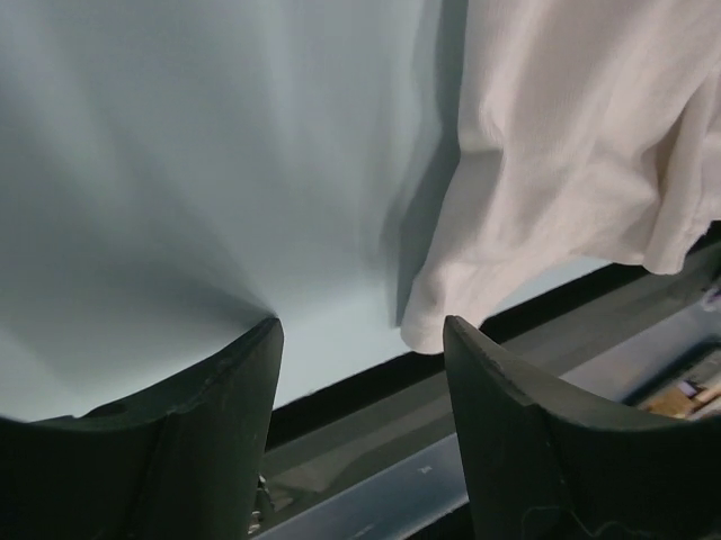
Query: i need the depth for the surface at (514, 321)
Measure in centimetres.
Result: The depth is 25.8 centimetres.
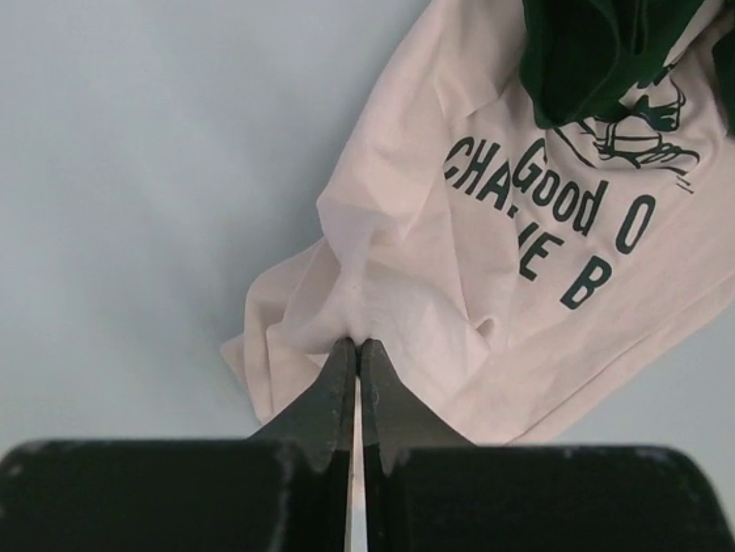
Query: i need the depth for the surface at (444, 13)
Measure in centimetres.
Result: The depth is 24.8 centimetres.
